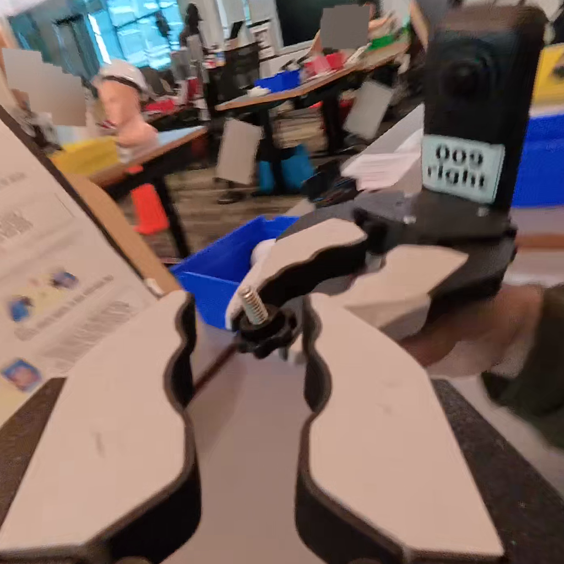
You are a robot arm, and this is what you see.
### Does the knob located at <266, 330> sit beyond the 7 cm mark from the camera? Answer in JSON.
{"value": true}

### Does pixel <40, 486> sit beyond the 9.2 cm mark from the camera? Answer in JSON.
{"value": false}

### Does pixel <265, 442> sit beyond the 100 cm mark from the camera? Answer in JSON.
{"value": false}

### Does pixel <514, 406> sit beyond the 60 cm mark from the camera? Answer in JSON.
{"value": false}

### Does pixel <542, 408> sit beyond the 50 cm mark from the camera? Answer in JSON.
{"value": false}

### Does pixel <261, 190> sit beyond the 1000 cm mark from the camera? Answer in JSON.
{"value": false}

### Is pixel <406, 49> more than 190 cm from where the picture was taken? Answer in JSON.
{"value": true}

